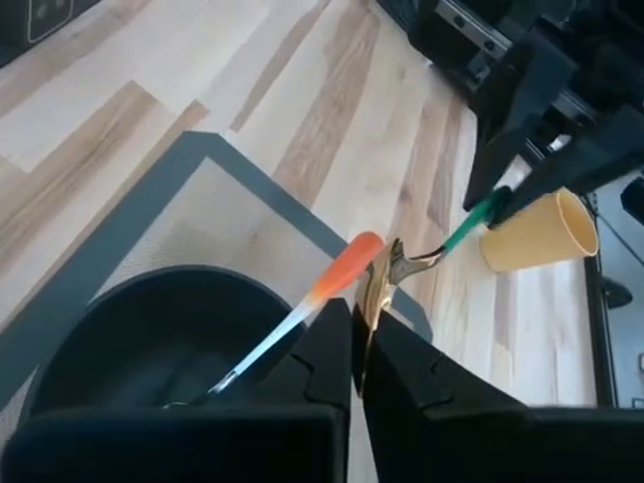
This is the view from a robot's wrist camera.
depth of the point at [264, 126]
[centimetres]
39.3 centimetres
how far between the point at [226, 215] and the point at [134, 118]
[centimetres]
9.6 centimetres
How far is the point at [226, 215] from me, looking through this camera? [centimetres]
33.2 centimetres
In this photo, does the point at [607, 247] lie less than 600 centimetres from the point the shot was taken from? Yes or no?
yes
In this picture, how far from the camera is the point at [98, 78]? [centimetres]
30.8 centimetres
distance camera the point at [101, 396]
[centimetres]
22.4 centimetres
